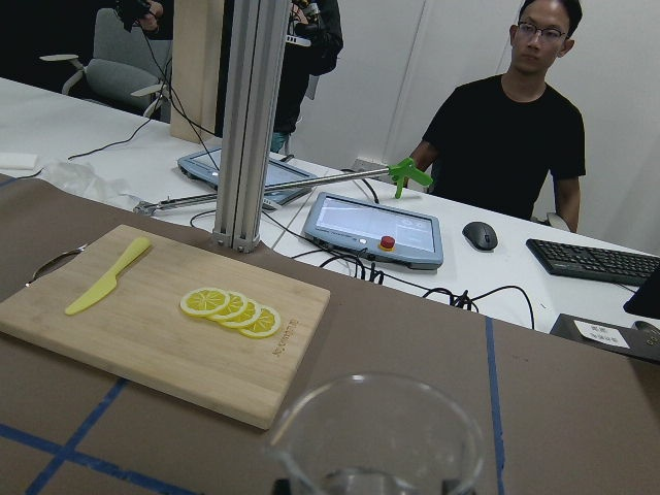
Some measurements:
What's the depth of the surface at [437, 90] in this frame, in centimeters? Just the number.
240.2

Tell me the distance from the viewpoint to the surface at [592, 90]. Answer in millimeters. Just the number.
2268

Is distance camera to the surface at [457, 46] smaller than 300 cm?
Yes.

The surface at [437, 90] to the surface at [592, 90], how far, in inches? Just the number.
28.4

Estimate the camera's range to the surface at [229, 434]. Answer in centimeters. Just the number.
46.3

